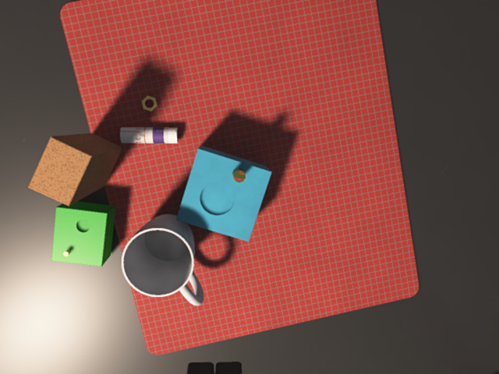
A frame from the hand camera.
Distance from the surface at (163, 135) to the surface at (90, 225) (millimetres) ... 131
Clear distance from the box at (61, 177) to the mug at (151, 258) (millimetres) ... 63
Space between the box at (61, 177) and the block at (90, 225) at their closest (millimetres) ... 23
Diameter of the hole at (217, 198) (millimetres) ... 37
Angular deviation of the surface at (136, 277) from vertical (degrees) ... 1
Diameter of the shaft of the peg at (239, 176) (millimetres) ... 12
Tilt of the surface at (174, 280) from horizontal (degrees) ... 88
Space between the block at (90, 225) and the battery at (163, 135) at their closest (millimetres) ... 78
